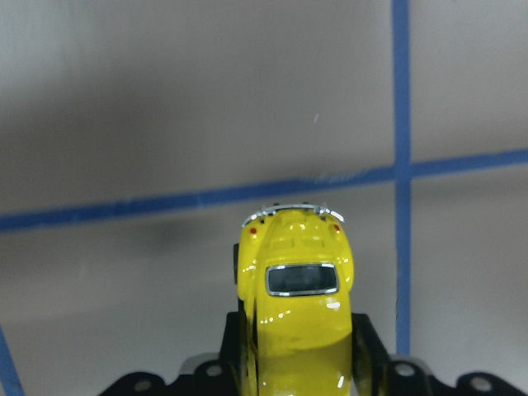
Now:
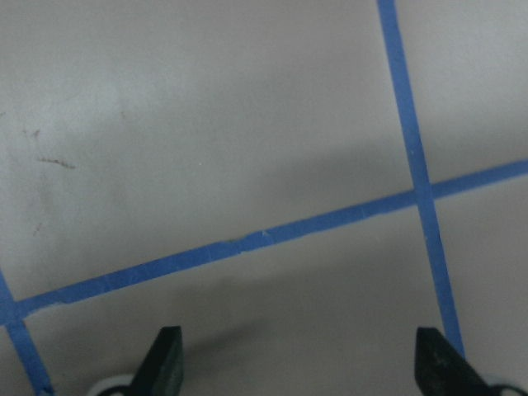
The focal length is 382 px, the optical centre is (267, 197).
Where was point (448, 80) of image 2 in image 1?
out of view
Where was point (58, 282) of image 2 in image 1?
out of view
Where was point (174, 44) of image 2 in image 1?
out of view
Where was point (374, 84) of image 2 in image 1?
out of view
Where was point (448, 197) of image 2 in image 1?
out of view
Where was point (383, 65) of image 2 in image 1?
out of view
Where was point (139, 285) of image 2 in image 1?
out of view
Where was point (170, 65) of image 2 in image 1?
out of view
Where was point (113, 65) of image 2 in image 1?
out of view
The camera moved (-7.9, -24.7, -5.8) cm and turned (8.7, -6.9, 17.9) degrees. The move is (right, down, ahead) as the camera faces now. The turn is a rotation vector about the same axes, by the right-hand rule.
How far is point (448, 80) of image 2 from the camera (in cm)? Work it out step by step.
In image 1: out of view, so can't triangulate
Depth ≈ 22.5 cm
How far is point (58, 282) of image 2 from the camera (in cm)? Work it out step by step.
In image 1: out of view, so can't triangulate
Depth ≈ 21.5 cm
